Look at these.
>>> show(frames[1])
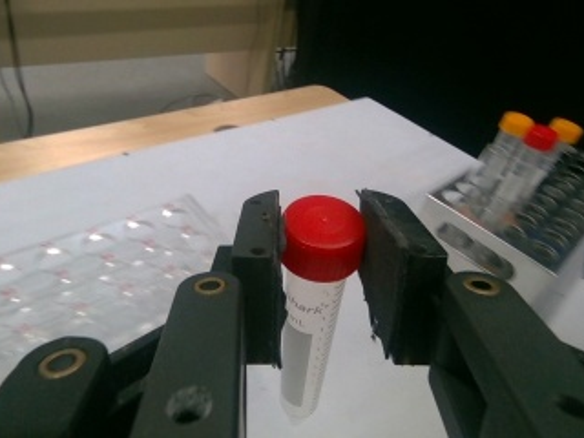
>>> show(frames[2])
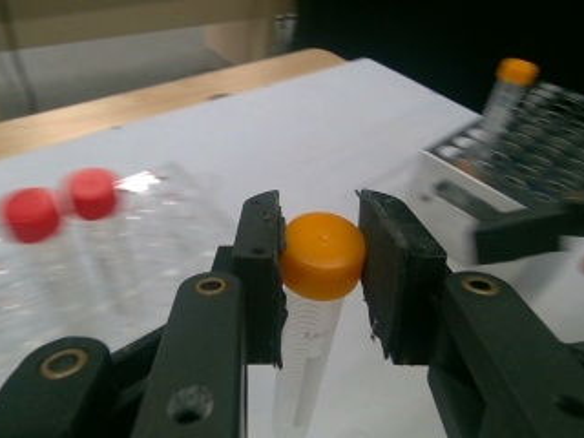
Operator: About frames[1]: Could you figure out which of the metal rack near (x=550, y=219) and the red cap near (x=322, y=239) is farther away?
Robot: Probably the metal rack.
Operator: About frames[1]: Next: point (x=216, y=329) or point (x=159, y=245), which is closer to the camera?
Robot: Point (x=216, y=329), it seems.
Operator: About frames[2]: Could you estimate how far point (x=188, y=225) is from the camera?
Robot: I'd estimate 22.1 centimeters.
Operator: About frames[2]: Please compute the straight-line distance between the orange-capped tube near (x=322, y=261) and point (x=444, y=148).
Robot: About 25.0 centimeters.
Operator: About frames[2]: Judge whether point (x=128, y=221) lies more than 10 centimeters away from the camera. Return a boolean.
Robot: true
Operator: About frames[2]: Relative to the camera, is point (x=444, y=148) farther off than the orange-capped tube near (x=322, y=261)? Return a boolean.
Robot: true
